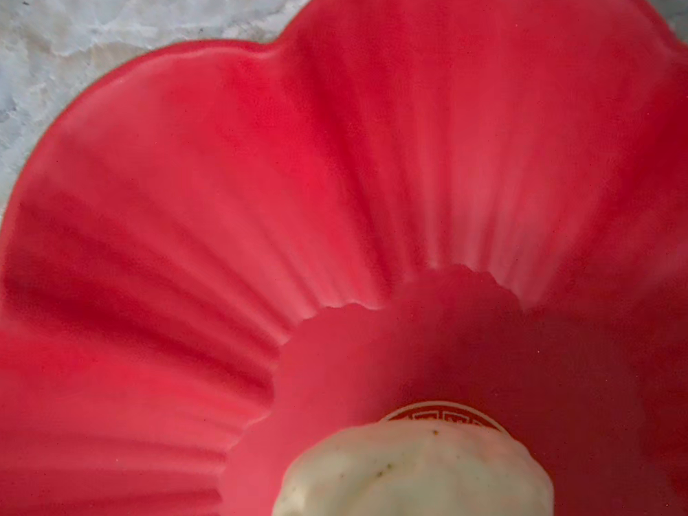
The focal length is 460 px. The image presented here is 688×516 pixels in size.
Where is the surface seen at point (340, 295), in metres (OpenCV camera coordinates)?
(0.000, 0.012, 0.146)

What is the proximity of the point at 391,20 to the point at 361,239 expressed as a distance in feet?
0.178

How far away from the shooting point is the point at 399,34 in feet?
0.362

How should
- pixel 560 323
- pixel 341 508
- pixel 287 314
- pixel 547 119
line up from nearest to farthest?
1. pixel 341 508
2. pixel 547 119
3. pixel 560 323
4. pixel 287 314

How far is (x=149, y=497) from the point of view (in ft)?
0.455

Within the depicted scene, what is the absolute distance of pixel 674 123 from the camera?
3.70 inches

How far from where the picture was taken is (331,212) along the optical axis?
13.6cm

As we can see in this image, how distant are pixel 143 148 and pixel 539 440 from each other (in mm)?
127

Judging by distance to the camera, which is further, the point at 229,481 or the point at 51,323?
the point at 229,481

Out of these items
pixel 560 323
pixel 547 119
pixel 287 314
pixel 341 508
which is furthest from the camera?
pixel 287 314

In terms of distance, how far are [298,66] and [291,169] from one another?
0.024 m

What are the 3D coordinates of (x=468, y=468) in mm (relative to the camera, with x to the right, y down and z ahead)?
(22, 35, 78)

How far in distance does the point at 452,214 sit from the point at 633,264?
49 mm

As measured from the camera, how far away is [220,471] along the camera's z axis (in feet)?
0.480

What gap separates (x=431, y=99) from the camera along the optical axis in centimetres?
11.6

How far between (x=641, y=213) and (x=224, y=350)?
0.396ft

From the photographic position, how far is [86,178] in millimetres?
124

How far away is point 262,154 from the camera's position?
0.415 ft

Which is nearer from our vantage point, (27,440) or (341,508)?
(341,508)

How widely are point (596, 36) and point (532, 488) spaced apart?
0.087m

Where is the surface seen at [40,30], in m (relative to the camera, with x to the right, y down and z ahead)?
(-0.111, -0.078, 0.202)

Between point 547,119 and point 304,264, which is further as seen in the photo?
point 304,264

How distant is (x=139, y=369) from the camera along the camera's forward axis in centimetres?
13.6
